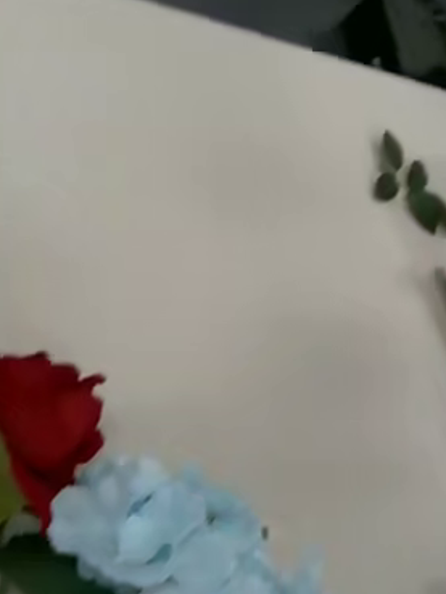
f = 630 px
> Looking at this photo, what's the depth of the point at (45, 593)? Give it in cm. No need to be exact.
approximately 26 cm
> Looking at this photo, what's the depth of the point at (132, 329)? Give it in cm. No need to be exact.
approximately 43 cm
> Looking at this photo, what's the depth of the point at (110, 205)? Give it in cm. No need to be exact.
approximately 46 cm
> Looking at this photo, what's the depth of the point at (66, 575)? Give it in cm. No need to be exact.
approximately 27 cm
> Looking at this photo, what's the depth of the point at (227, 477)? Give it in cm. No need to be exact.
approximately 44 cm
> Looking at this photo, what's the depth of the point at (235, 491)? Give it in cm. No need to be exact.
approximately 43 cm
